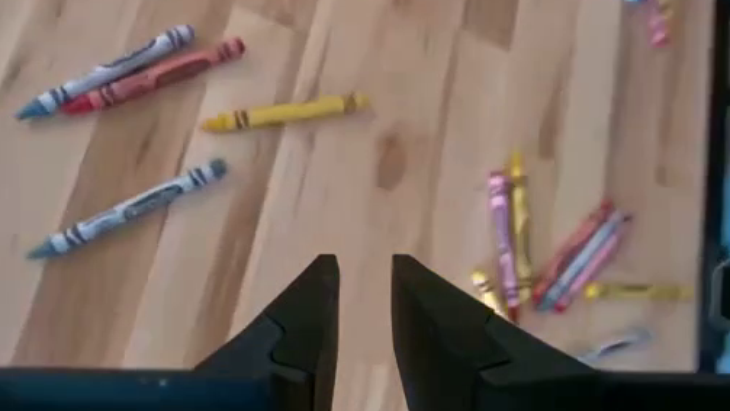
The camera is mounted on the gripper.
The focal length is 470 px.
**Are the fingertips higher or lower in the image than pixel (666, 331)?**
Higher

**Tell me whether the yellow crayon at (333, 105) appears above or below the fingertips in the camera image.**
Above

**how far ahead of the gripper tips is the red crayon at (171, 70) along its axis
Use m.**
0.144 metres

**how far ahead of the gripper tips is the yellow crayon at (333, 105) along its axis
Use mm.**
164 millimetres

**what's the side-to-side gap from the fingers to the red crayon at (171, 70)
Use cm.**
Left 8.7 centimetres

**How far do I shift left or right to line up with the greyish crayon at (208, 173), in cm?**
Left 6.9 centimetres

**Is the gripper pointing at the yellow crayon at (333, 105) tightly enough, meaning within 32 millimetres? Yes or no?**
Yes

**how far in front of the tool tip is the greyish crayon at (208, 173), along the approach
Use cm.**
12.7 centimetres

